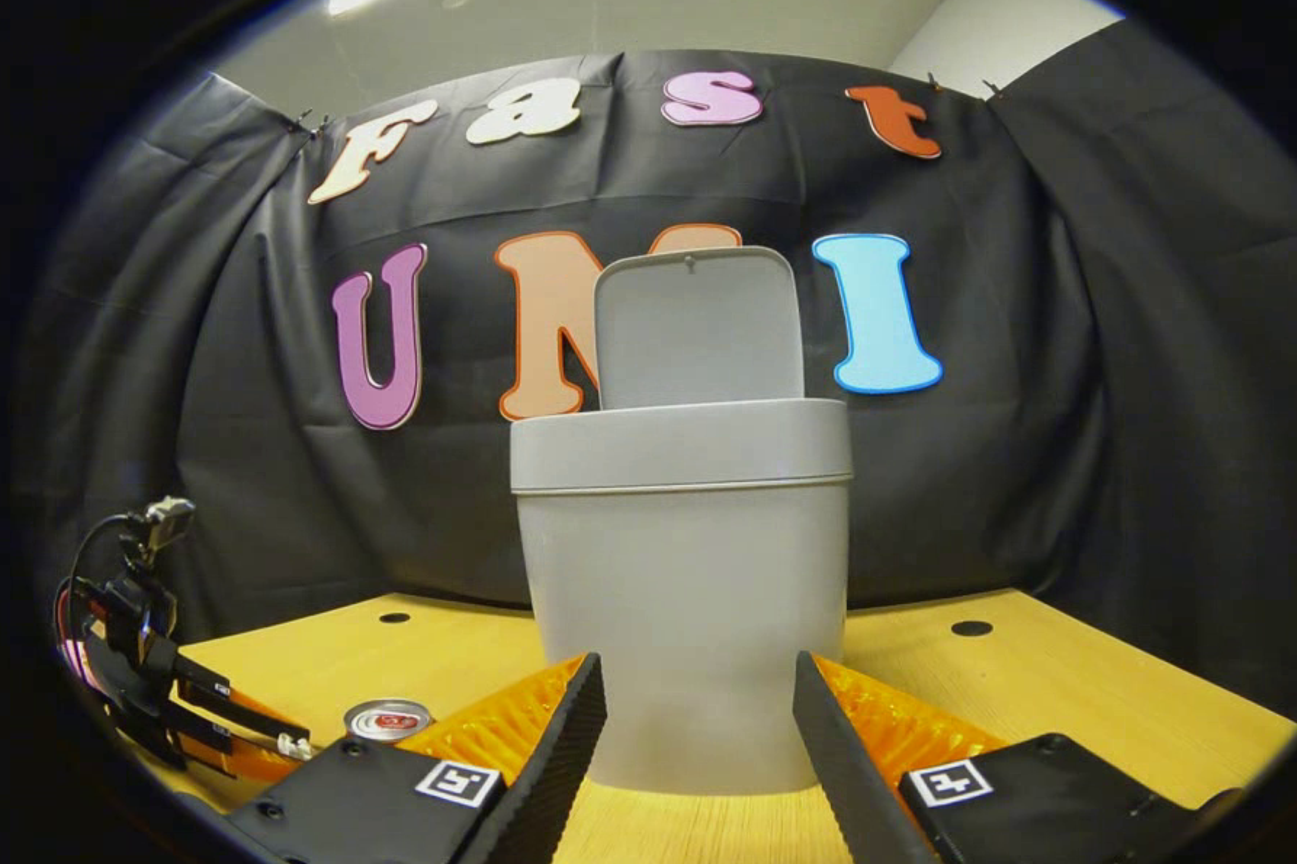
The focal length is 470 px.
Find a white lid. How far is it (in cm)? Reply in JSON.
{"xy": [716, 443], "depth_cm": 22.7}
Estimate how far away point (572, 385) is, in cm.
59.9
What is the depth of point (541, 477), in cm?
23.7
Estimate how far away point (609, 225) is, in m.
0.580
